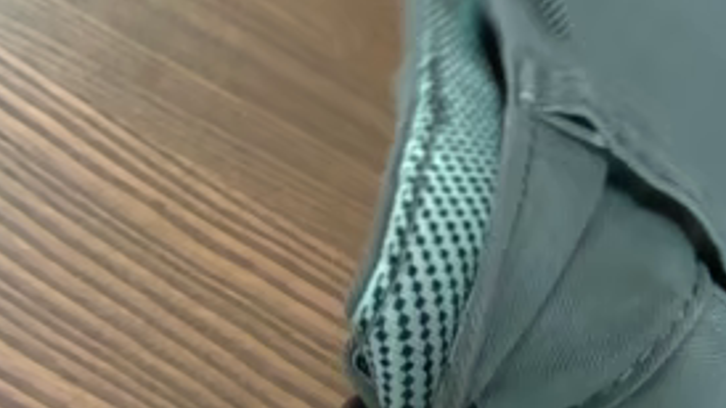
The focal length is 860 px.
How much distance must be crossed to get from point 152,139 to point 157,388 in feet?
0.292

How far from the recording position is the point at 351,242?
1.081 ft

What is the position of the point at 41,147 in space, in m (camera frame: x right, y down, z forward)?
(-0.108, -0.020, 0.297)

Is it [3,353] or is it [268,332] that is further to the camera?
[268,332]

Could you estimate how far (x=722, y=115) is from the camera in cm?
35.7

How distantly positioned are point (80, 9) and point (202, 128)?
0.057 meters

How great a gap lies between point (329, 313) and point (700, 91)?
180mm

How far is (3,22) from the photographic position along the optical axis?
288mm

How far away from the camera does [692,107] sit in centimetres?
35.3

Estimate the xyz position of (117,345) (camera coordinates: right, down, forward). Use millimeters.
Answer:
(-85, 49, 312)

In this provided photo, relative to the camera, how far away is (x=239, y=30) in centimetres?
30.8

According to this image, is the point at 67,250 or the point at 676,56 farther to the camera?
the point at 676,56

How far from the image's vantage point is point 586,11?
1.101ft

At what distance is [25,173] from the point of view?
297mm

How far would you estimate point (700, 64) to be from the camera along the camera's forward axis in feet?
1.159

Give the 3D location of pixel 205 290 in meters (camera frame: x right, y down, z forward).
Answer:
(-0.056, 0.031, 0.318)

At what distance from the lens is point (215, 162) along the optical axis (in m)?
0.312

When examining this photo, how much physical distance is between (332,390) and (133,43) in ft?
0.485

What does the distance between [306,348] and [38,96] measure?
131 millimetres

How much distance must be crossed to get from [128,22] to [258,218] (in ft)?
0.272
